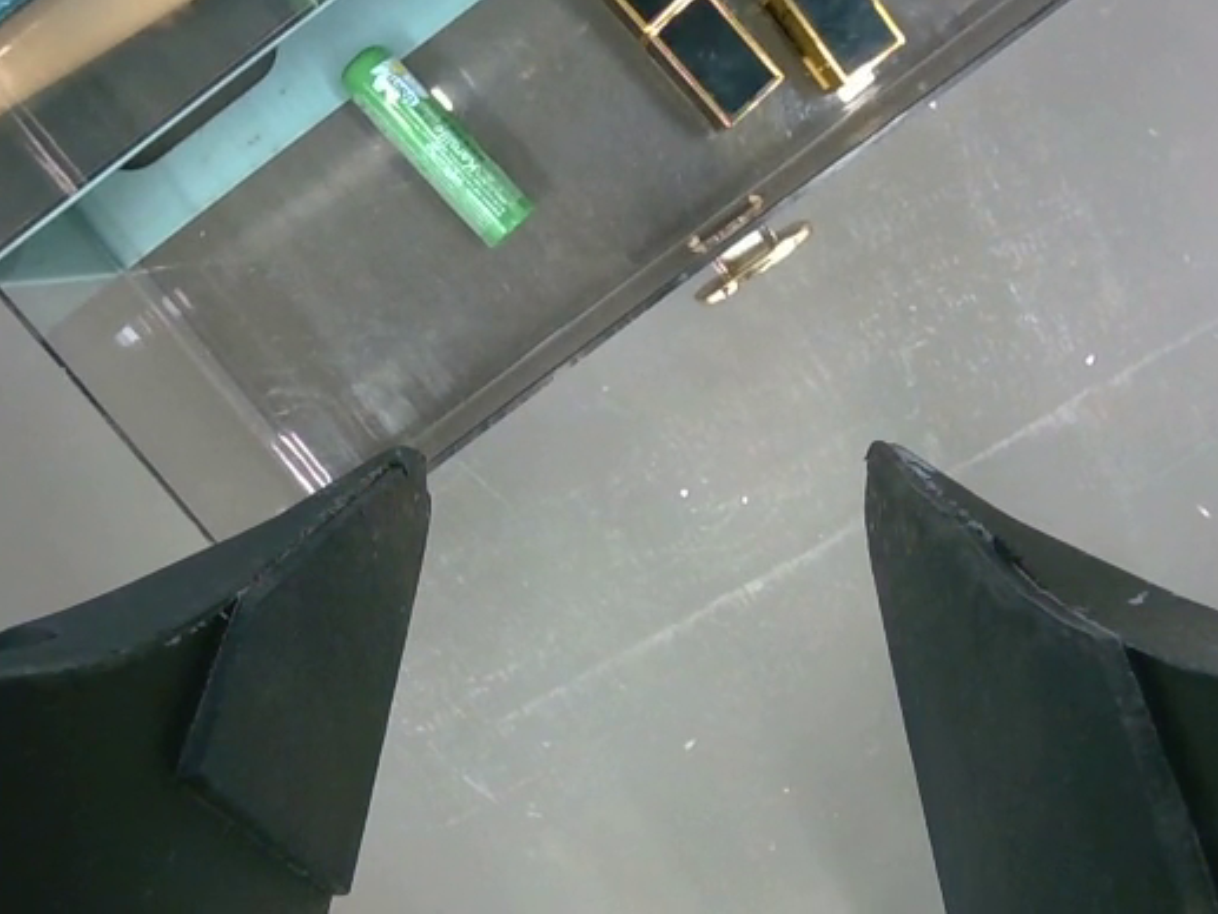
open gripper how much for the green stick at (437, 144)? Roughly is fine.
2 cm.

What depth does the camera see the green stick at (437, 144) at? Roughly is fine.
27 cm.

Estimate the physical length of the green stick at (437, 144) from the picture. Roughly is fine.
7 cm.

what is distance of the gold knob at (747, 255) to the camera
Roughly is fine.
26 cm.

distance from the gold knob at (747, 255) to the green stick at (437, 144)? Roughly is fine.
10 cm.

